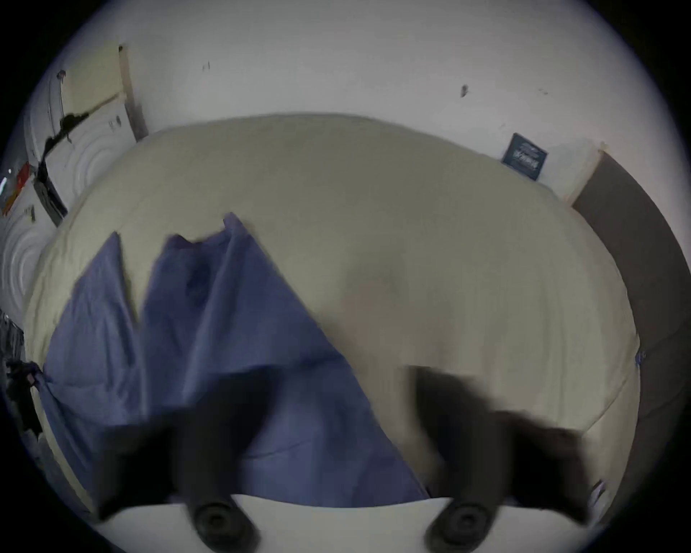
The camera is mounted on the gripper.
[INFO] pixel (390, 246) depth: 0.177 metres
[INFO] camera-to-pixel (343, 125) distance: 0.322 metres
[INFO] pixel (307, 283) depth (from camera): 0.151 metres
[INFO] pixel (355, 306) camera range: 0.146 metres
